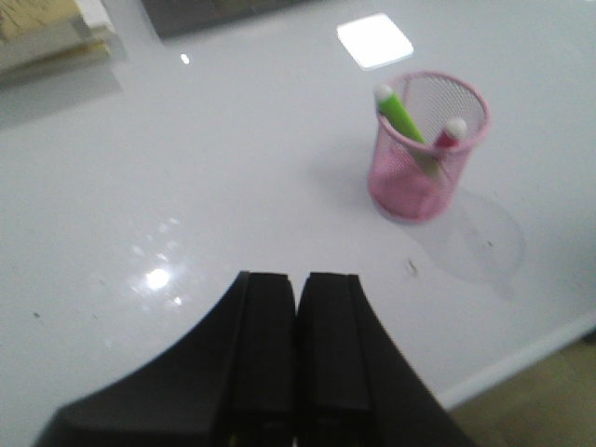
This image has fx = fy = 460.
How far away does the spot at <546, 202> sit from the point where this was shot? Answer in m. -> Measured from the camera, the spot at <546, 202> is 0.43 m away.
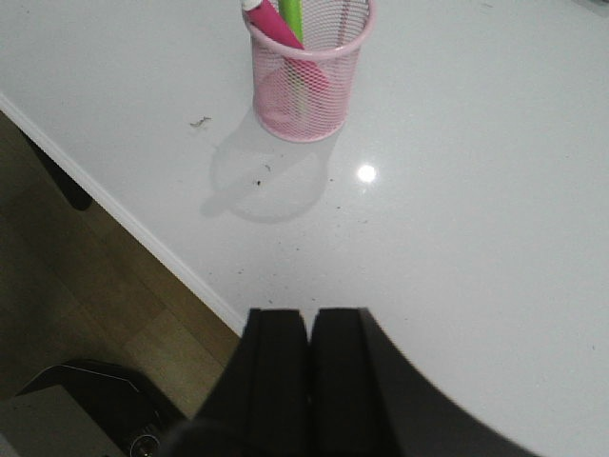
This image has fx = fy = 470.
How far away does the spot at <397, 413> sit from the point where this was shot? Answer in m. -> Measured from the camera, the spot at <397, 413> is 0.08 m away.
